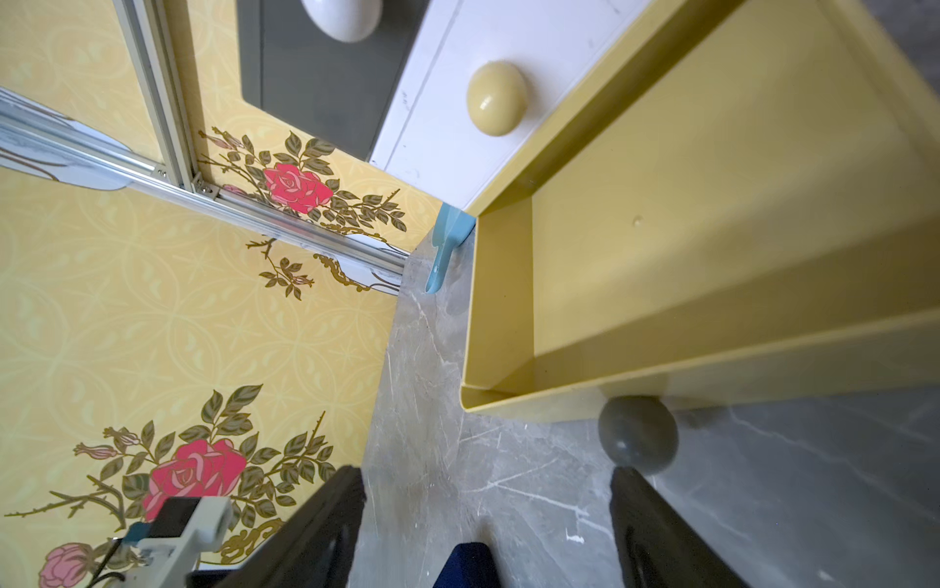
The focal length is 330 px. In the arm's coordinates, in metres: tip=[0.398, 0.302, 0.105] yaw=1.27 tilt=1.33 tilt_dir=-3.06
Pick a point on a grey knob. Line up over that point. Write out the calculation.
Grey knob: pixel (638, 435)
Spot straight below the gripper: (683, 512)
Error right in the image ≈ 0.015 m, after correcting for the viewing angle (in raw pixels, the point is left of the landing spot)
Error up in the image ≈ 0.019 m
Image right, in the arm's axes = (cos(yaw), sin(yaw)) = (cos(1.27), sin(1.27)) = (0.296, 0.955)
Image up, in the arm's axes = (-sin(yaw), cos(yaw)) = (-0.955, 0.296)
Move = error right * image right + error up * image up = 0.015 * (0.296, 0.955) + 0.019 * (-0.955, 0.296) = (-0.014, 0.020) m
Target = tip + move = (0.398, 0.302) + (-0.014, 0.020) = (0.384, 0.322) m
Length of the move = sqrt((-0.014)^2 + 0.020^2) = 0.024 m
Lined up to begin with (within 0.02 m)? 0.024 >= 0.02, so no
